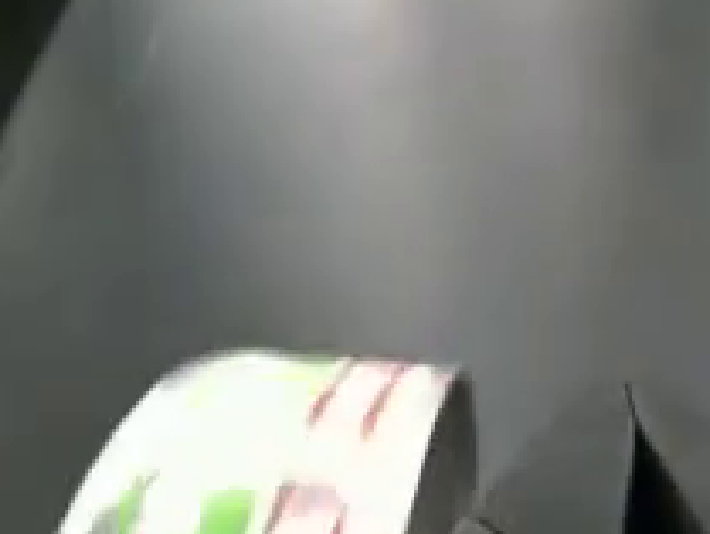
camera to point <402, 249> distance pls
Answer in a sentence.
Its depth is about 9.5 in.
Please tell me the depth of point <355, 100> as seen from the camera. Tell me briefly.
Depth: 10.6 in.
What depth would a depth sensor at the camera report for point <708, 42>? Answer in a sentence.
I'd estimate 10.7 in.
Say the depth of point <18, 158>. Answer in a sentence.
That's 10.5 in.
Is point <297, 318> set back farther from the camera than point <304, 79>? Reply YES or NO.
NO
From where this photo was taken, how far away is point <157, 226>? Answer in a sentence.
It's about 9.9 in away.
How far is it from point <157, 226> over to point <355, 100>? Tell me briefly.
Straight line: 2.2 in.
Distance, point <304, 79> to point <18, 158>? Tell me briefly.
Roughly 2.7 in.
